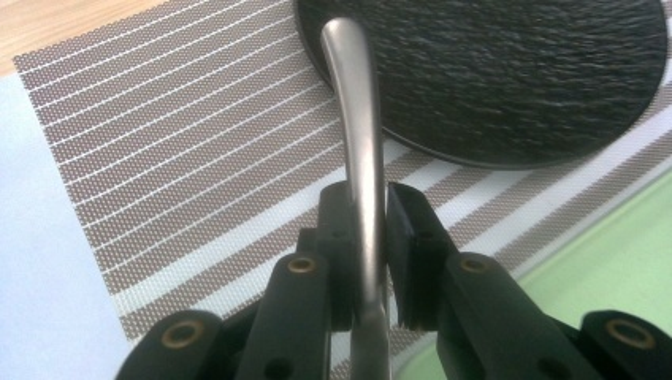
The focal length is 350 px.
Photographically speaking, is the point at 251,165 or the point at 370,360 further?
the point at 251,165

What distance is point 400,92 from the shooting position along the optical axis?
18.1 cm

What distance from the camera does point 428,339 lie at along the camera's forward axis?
0.147 metres

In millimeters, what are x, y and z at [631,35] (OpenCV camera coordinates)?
(167, -88, 193)

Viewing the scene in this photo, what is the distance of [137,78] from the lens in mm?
194

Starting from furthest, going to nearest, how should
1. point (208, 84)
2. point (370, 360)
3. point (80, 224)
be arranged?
point (208, 84)
point (80, 224)
point (370, 360)

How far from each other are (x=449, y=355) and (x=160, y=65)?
208 millimetres

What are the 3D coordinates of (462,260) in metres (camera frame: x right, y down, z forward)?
(0.027, 0.015, 0.074)

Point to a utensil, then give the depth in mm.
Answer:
(354, 87), 105 mm

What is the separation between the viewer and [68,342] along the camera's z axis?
151 millimetres

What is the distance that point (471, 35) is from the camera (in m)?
0.199

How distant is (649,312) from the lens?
0.530 ft

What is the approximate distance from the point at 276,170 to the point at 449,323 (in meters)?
0.127

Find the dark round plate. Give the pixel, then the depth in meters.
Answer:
(506, 72), 0.192 meters

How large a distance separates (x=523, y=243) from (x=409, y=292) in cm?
12.2

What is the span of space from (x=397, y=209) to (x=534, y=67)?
0.530 feet

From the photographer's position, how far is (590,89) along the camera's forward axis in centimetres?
18.6

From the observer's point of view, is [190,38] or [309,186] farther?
[190,38]

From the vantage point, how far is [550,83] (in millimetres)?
190
